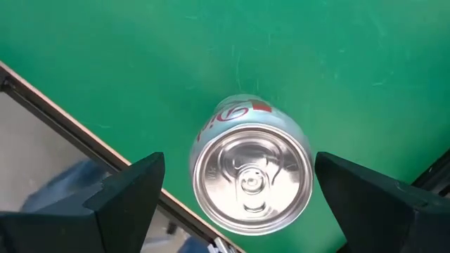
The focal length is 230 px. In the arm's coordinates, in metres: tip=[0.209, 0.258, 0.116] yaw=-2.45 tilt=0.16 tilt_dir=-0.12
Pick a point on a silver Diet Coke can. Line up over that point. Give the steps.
Silver Diet Coke can: at (252, 178)
Spot straight below the gripper: (246, 165)
Offset right in the image ≈ 0.003 m
Offset up in the image ≈ -0.005 m
Image right, in the arm's axes = (cos(yaw), sin(yaw)) = (cos(-2.45), sin(-2.45)) = (-0.770, -0.638)
Image up, in the arm's axes = (-sin(yaw), cos(yaw)) = (0.638, -0.770)
Move = offset right × image right + offset up × image up = 0.003 × (-0.770, -0.638) + (-0.005) × (0.638, -0.770) = (-0.005, 0.002) m
Target = tip + move = (0.209, 0.258) + (-0.005, 0.002) = (0.204, 0.260) m
Distance to move = √((-0.005)² + 0.002²) = 0.005 m
Lined up before the move (within 0.02 m)? 0.005 < 0.02, so yes
